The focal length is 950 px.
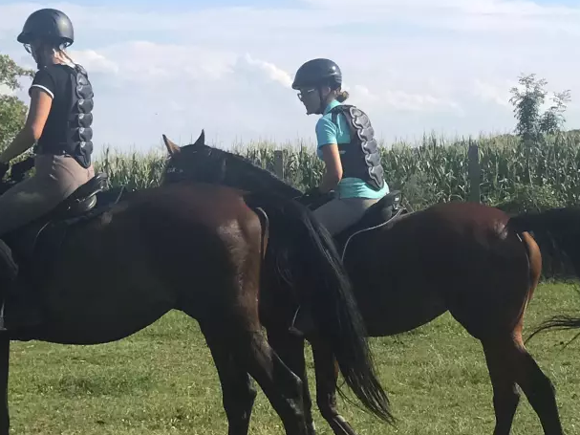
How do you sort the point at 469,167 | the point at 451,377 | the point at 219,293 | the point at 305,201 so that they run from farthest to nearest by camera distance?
the point at 469,167 → the point at 451,377 → the point at 305,201 → the point at 219,293

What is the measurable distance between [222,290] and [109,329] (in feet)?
2.58

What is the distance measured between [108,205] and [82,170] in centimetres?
27

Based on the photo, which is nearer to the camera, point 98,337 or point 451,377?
point 98,337

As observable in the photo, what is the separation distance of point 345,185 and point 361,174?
0.15 metres

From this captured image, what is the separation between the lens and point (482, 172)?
2160 centimetres

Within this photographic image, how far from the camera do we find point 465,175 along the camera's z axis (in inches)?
829

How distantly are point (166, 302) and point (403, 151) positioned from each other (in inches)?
687

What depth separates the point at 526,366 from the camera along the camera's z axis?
636 cm

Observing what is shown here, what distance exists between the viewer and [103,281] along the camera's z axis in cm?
584

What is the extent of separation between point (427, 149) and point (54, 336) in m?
17.7

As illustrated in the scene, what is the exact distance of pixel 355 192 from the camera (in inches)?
281

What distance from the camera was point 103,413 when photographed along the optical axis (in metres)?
9.27

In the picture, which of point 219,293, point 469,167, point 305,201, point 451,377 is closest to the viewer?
point 219,293

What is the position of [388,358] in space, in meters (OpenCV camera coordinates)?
(1.20, 1.74, 11.76)

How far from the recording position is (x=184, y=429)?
8.54 metres

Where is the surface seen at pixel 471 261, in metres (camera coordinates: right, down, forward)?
(1.22, 0.30, 6.51)

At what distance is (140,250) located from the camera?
5876 mm

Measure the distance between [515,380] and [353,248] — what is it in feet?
4.82

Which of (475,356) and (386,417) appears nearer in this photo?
(386,417)

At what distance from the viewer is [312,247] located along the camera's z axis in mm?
6116

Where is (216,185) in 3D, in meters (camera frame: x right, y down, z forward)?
(-0.49, -0.21, 6.28)

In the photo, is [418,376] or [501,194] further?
[501,194]
